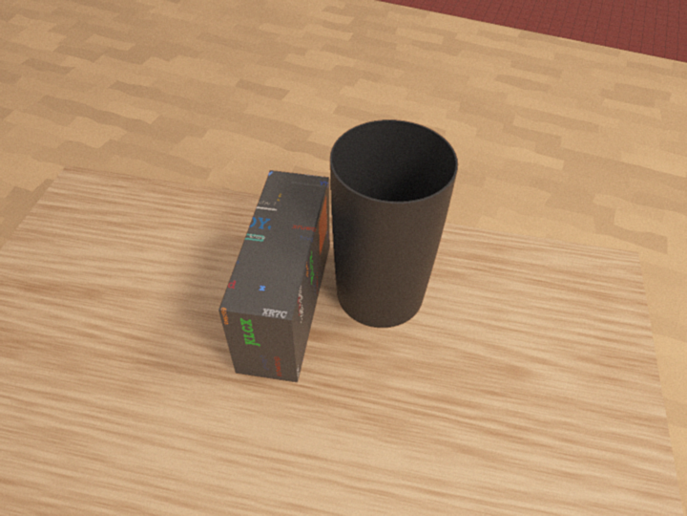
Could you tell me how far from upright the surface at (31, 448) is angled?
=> approximately 90°
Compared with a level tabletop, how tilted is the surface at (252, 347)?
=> approximately 90°
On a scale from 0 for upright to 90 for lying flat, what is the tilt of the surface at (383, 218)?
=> approximately 0°
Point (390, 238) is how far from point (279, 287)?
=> approximately 58 millimeters
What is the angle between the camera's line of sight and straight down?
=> approximately 40°
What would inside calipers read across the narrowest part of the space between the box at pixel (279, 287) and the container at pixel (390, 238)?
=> approximately 7 millimeters
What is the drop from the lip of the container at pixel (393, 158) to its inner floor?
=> approximately 100 millimeters
